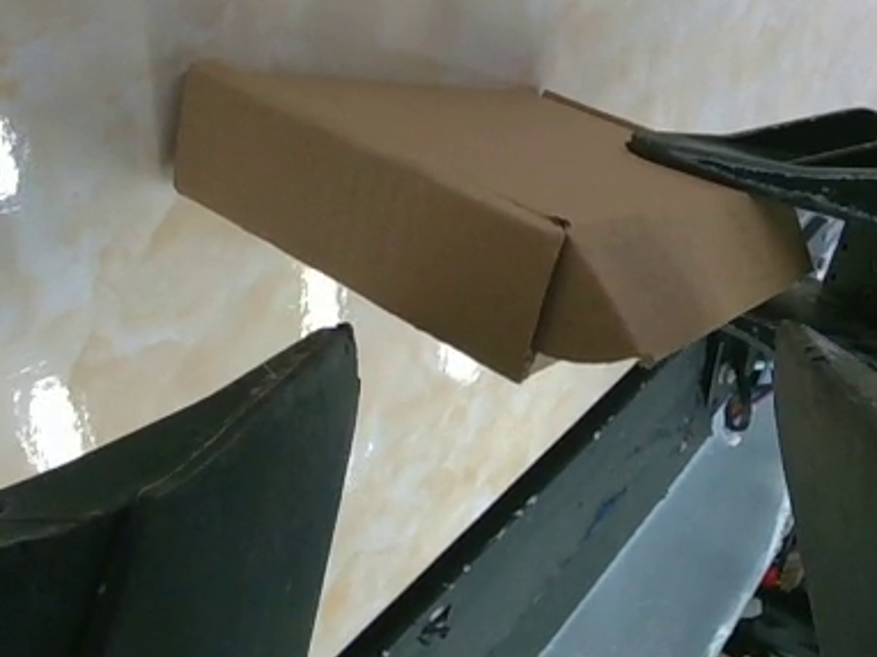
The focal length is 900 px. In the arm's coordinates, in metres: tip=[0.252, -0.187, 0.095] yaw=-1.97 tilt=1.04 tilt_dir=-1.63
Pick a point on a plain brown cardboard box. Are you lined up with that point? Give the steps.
Plain brown cardboard box: at (494, 214)
Where the gripper would land if it went straight down: (222, 208)
Error right in the picture ≈ -0.002 m
Error up in the picture ≈ 0.024 m
Picture right, in the arm's axes = (cos(yaw), sin(yaw)) = (cos(-1.97), sin(-1.97)) = (-0.389, -0.921)
Picture up, in the arm's axes = (-sin(yaw), cos(yaw)) = (0.921, -0.389)
Move = error right × picture right + error up × picture up = -0.002 × (-0.389, -0.921) + 0.024 × (0.921, -0.389) = (0.023, -0.007) m
New position = tip + move = (0.252, -0.187) + (0.023, -0.007) = (0.275, -0.194) m
Distance to move = √(0.023² + (-0.007)²) = 0.024 m
Lined up (within 0.02 m)? 0.024 ≥ 0.02, so no
